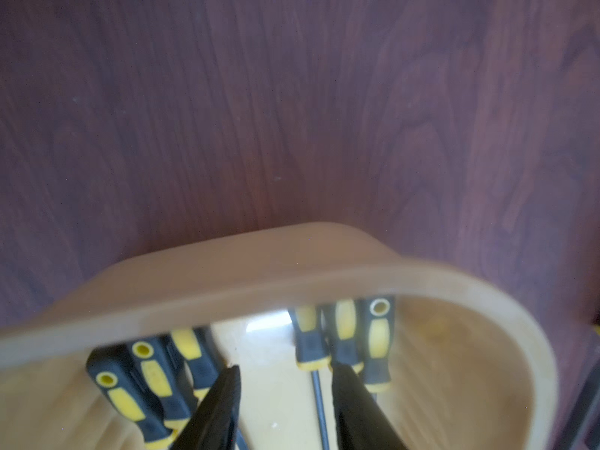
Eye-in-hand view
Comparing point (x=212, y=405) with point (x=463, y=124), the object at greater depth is point (x=463, y=124).
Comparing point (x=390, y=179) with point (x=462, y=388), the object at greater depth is point (x=390, y=179).
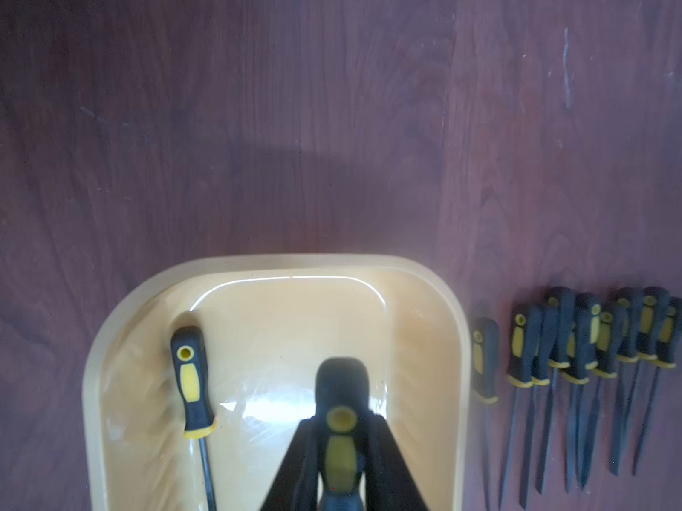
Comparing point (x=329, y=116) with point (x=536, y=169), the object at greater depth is point (x=536, y=169).
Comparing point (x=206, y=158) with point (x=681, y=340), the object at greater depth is point (x=681, y=340).
